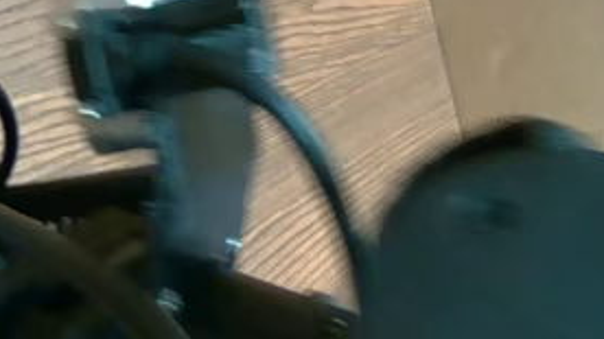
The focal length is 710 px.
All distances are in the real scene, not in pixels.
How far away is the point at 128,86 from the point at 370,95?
25.51 inches

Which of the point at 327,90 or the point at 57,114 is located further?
the point at 327,90

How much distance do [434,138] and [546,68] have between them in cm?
15.3

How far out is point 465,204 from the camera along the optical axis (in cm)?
10.0

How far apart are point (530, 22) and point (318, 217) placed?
0.38 meters

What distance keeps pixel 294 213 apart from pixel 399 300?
0.56 m

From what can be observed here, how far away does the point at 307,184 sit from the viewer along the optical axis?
678 mm

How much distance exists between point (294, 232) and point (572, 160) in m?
0.56

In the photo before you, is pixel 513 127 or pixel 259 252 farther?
pixel 259 252

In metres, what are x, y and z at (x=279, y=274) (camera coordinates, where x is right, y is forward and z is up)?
(-0.022, 0.631, -0.094)

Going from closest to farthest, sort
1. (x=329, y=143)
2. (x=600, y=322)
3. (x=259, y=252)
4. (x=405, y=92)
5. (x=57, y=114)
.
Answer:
(x=600, y=322), (x=57, y=114), (x=259, y=252), (x=329, y=143), (x=405, y=92)

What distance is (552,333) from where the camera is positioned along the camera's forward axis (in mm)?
90

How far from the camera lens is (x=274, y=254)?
0.63m

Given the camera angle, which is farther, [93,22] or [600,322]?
[93,22]

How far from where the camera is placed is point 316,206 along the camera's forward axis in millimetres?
684

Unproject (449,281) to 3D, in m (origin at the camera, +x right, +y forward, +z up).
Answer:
(0.019, 0.094, -0.015)

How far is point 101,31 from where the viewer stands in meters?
0.15

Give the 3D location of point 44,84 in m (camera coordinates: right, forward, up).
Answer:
(-0.169, 0.458, 0.056)

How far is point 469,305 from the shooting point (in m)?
0.09

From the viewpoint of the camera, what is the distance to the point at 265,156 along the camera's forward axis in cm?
63.4

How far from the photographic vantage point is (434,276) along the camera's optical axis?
0.311ft

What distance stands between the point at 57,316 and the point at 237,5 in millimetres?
73

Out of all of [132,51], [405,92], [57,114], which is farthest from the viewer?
[405,92]
